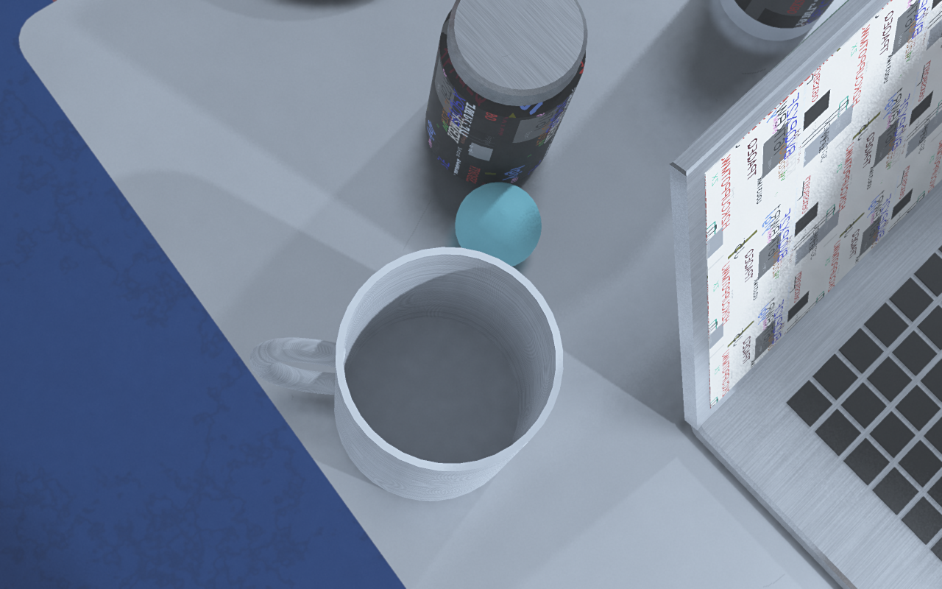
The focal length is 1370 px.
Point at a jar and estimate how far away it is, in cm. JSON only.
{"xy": [503, 85], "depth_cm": 56.6}
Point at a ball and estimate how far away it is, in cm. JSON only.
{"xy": [499, 222], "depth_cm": 63.0}
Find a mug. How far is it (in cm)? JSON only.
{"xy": [433, 371], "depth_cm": 64.7}
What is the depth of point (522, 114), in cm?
58.4
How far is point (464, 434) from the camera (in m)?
0.641
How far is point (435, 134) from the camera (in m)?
0.652
